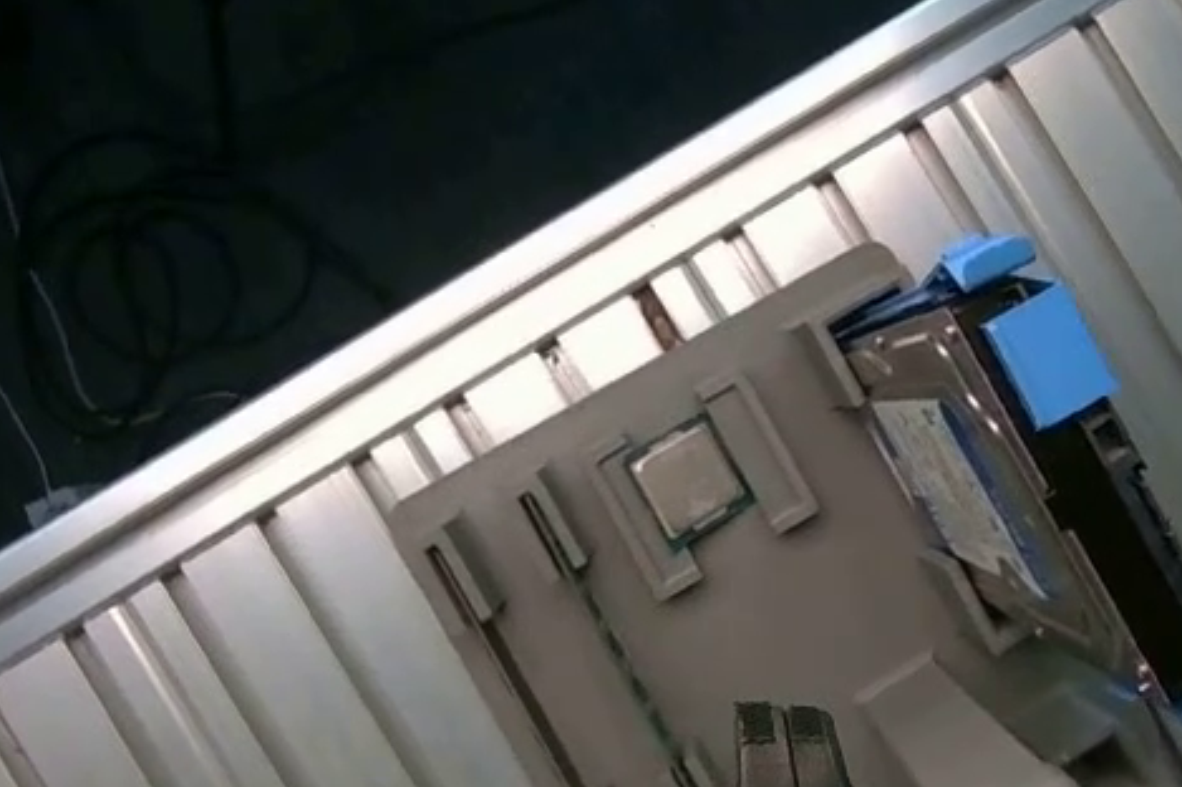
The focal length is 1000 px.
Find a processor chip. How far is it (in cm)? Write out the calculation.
Pixel: (689, 480)
Endpoints: (664, 438), (713, 526)
Apparent span = sqrt((713 - 664)^2 + (526 - 438)^2) = 101 px
True span: about 3.6 cm
Distance from the camera = focal length * true span / apparent span = 1000 * 3.6 / 101 = 35.6 cm
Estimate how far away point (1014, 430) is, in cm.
21.5
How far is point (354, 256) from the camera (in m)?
1.162
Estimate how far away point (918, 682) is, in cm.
34.5
